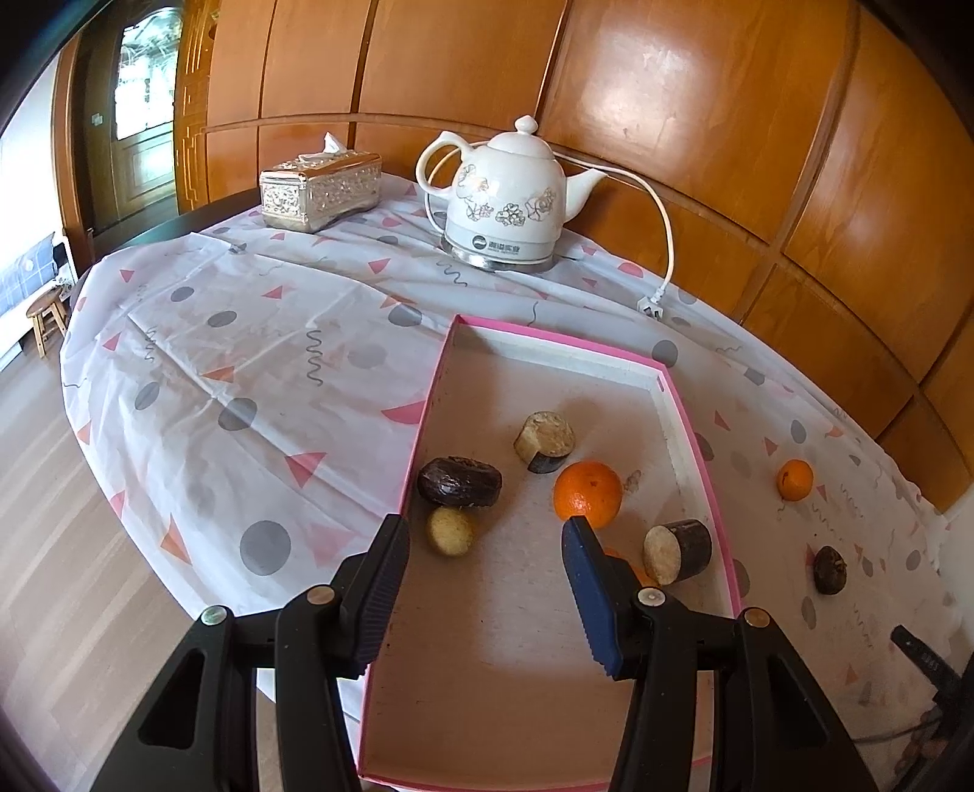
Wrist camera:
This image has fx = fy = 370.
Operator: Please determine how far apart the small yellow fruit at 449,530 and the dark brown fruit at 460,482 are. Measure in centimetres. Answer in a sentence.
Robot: Between the small yellow fruit at 449,530 and the dark brown fruit at 460,482, the distance is 2.4 cm.
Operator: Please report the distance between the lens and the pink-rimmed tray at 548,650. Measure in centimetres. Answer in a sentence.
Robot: Looking through the camera, the pink-rimmed tray at 548,650 is about 15.8 cm away.
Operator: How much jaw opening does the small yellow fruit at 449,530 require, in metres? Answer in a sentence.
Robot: The width of the small yellow fruit at 449,530 is 0.022 m.
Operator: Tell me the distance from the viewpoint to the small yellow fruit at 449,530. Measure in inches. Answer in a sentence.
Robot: The small yellow fruit at 449,530 lies at roughly 6.7 in from the camera.
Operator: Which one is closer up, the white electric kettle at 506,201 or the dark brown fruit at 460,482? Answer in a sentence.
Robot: In the comparison between the white electric kettle at 506,201 and the dark brown fruit at 460,482, the closer to the camera is the dark brown fruit.
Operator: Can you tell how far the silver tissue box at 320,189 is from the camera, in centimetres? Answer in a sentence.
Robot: From the lens, the silver tissue box at 320,189 is about 40.6 cm away.
